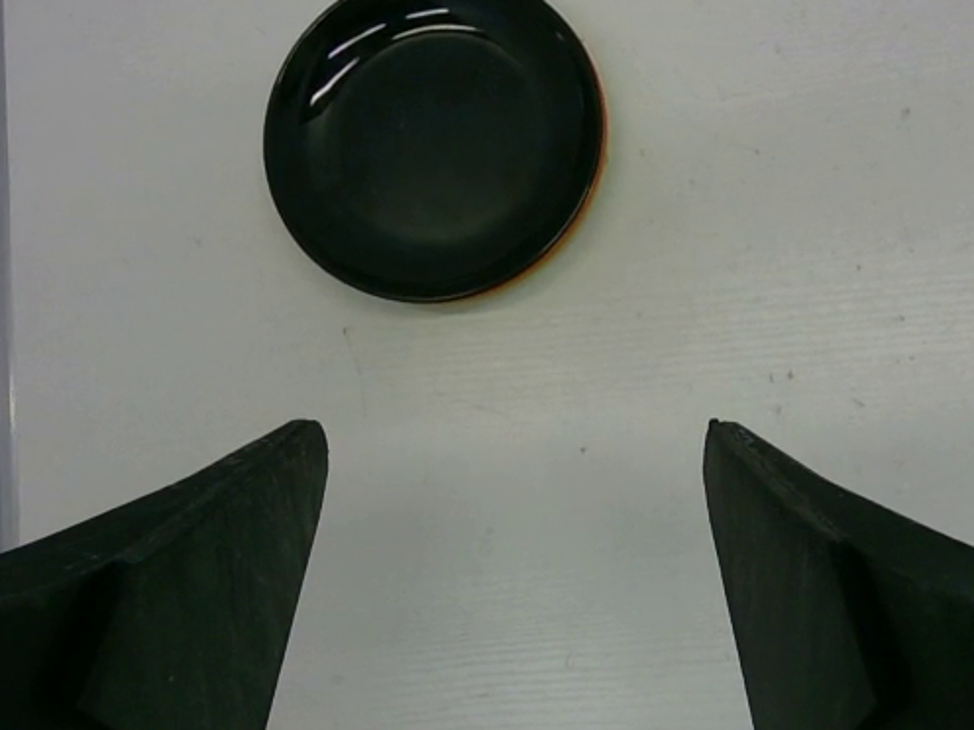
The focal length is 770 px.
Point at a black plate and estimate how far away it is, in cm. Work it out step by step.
Pixel: (438, 108)
Edge pixels: (311, 256), (554, 13)
Span in pixels = sqrt((554 - 311)^2 + (256 - 13)^2) = 344 px
Physical span: about 14.8 cm
Distance = focal length * physical span / span in pixels = 770 * 14.8 / 344 = 33.1 cm
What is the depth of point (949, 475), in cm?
31.4
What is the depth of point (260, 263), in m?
0.365
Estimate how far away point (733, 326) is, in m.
0.331
